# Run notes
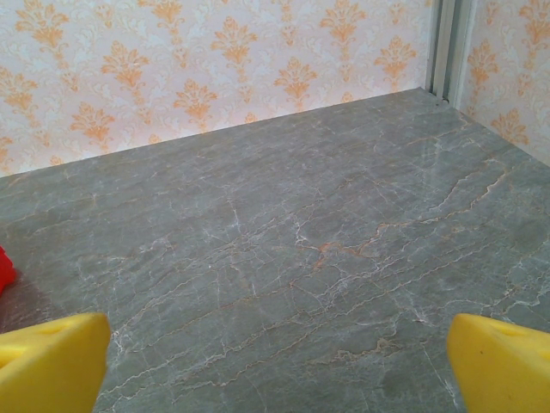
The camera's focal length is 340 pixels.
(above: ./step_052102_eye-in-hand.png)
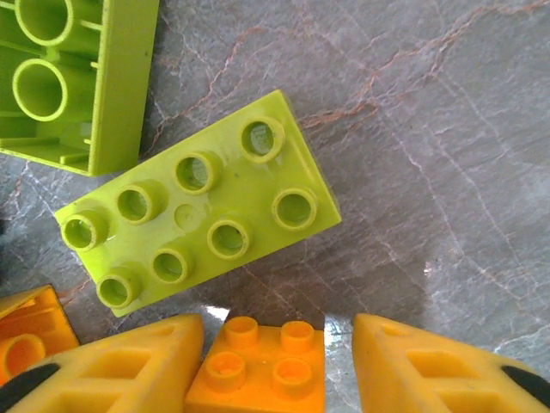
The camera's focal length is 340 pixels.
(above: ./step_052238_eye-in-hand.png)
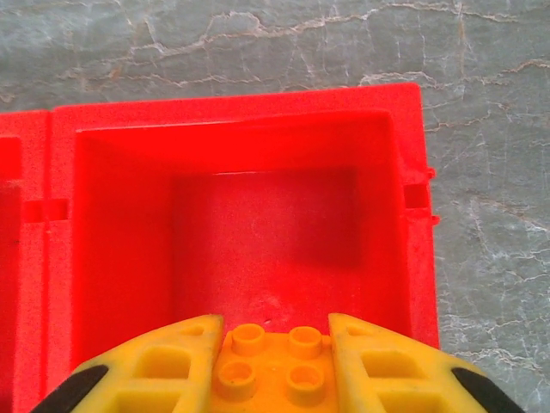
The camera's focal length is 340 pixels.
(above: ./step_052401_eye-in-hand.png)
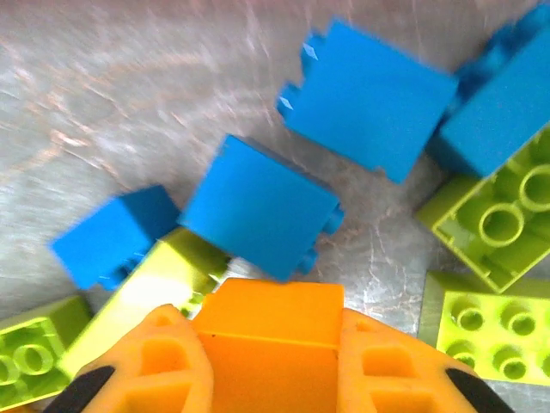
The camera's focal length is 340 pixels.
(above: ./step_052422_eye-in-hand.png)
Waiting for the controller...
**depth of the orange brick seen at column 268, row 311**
8.5 centimeters.

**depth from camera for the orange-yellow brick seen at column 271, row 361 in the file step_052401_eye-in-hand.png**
7.7 centimeters from the camera.

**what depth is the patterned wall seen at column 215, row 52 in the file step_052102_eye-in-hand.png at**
The depth is 43.1 centimeters.

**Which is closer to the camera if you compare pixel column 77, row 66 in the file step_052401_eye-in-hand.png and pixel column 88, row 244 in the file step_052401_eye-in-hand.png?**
Looks like pixel column 88, row 244 in the file step_052401_eye-in-hand.png.

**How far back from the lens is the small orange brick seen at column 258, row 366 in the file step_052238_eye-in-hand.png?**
About 7.9 centimeters from the camera.

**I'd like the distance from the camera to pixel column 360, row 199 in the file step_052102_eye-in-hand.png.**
Around 29.1 centimeters.

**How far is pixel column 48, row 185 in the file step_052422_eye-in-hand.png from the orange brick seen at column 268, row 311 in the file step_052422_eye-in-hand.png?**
They're about 11.5 centimeters apart.

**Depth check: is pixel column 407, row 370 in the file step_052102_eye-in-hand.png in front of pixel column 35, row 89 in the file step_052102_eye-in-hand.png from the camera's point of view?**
yep

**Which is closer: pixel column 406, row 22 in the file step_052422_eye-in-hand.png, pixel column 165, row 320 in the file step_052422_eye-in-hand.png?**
That would be pixel column 165, row 320 in the file step_052422_eye-in-hand.png.

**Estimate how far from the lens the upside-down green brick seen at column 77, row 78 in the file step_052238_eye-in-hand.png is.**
7.5 centimeters or so.

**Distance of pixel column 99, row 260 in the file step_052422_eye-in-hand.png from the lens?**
10.9 centimeters, roughly.

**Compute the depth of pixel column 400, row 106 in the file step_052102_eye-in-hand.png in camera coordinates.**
42.8 centimeters.

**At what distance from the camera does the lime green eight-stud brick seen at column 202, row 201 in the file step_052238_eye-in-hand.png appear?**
Its depth is about 7.5 centimeters.

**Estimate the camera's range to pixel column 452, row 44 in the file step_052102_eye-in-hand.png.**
Its depth is about 43.5 centimeters.

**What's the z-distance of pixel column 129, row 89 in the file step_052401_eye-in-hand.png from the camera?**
About 19.5 centimeters from the camera.

